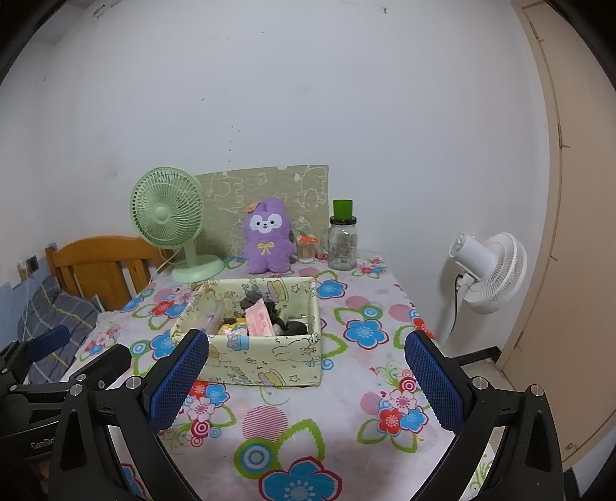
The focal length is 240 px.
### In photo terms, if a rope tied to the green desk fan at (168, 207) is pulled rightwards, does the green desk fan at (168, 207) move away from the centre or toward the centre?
Toward the centre.

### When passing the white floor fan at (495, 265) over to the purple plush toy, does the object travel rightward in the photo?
No.

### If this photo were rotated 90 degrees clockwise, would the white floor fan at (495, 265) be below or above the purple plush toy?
Below.

